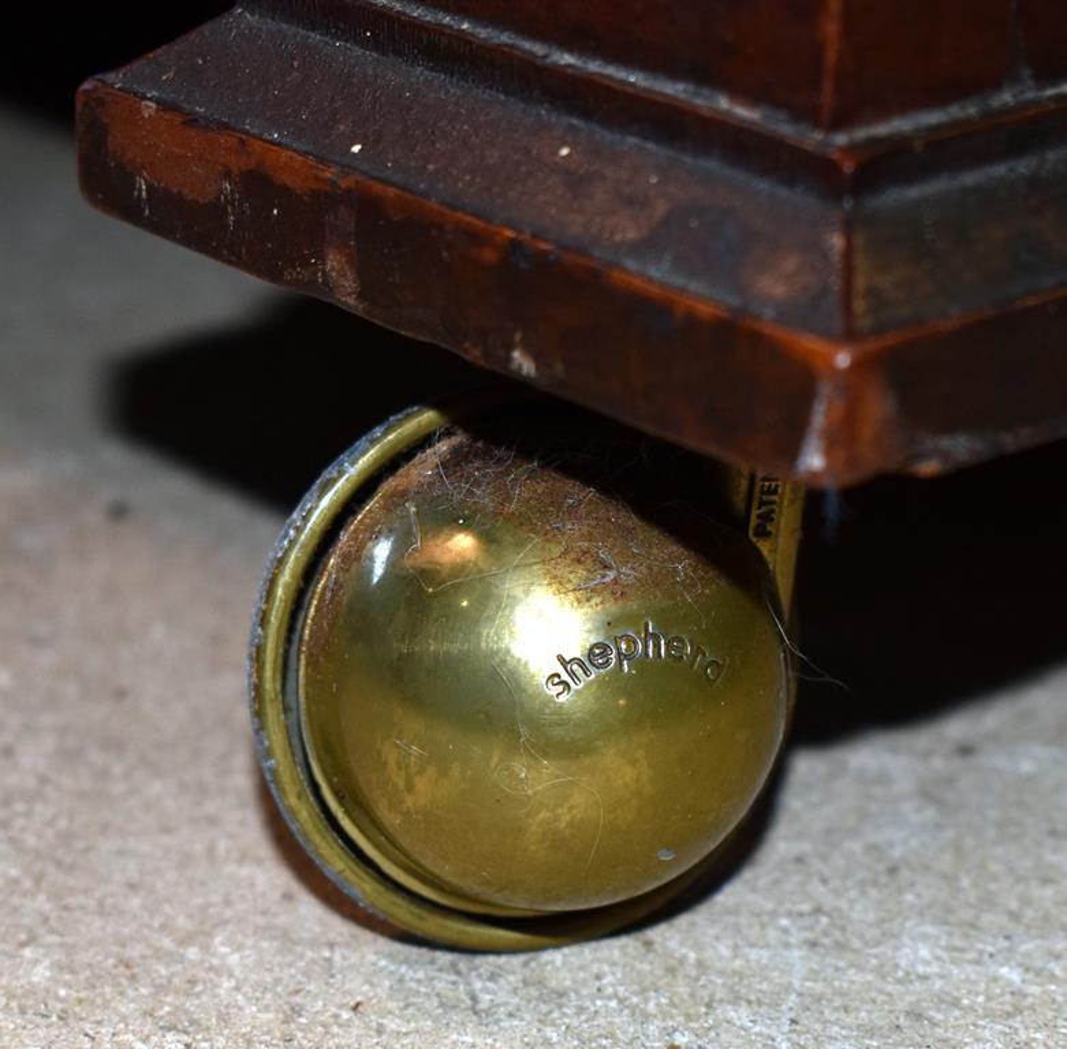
[request] distance camera the brass sphere
In cm, please. A rough figure will do.
[reply] Seen from the camera, the brass sphere lies at a depth of 29 centimetres.
[request] Could you tell me how far apart the point at (359, 884) and the brass sphere at (533, 671) really are (cm)? A rough figure will do.
[reply] The 3D distance between the point at (359, 884) and the brass sphere at (533, 671) comes to 3 centimetres.
[request] Depth estimate for the point at (891, 892), please. In cm, please. A rough figure will do.
[reply] The range from the camera to the point at (891, 892) is 32 centimetres.
[request] distance from camera to the point at (359, 884) (cm)? A rough figure will do.
[reply] In camera coordinates, the point at (359, 884) has a depth of 30 centimetres.
[request] Distance, the point at (1059, 855) to the point at (588, 526) (cm)? A rough figure will do.
[reply] Between the point at (1059, 855) and the point at (588, 526), the distance is 7 centimetres.
